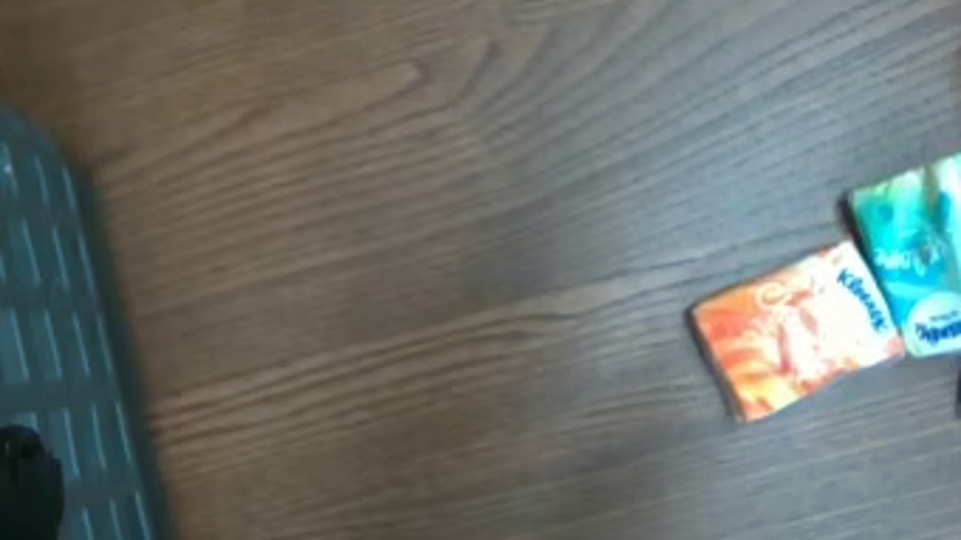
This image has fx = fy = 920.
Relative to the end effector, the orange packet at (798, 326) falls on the right.
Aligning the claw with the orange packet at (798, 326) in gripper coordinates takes 10.3 cm to the right and 15.5 cm down.
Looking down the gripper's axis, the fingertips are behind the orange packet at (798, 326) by 23.5 cm.
